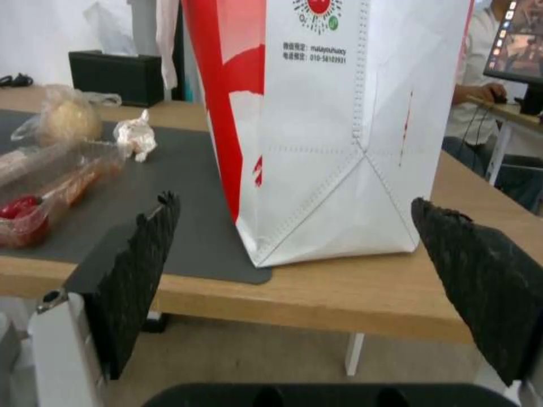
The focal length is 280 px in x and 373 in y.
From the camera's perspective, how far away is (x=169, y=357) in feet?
3.642

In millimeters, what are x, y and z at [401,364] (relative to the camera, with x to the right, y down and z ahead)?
(535, 497, 1142)

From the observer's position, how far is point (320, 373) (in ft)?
3.742

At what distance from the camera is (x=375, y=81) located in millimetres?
249

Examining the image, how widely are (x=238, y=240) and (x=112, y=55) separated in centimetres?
66.7

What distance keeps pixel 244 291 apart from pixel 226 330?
1062mm

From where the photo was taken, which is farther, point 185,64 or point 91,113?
point 185,64

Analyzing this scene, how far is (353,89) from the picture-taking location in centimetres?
24.7

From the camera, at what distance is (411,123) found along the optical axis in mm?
265

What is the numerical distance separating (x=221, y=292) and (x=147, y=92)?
65.5cm

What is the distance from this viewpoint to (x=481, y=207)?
41.3 cm

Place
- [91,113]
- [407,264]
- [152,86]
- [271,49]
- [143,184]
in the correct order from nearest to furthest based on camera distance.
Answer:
[271,49] → [407,264] → [143,184] → [91,113] → [152,86]

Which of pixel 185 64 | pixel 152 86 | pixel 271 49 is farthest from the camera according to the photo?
pixel 185 64

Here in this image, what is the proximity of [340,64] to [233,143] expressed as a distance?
111 mm

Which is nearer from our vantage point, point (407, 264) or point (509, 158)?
point (407, 264)

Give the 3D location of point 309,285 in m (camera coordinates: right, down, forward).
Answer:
(0.036, 0.059, 0.269)

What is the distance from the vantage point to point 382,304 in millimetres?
256

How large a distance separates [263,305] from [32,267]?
22.5cm

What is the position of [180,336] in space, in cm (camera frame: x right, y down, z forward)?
(-39.5, 42.3, 118.5)

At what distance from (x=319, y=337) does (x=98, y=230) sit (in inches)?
44.52

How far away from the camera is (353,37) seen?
23.6 centimetres

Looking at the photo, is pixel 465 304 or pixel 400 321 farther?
pixel 400 321

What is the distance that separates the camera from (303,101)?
0.803ft
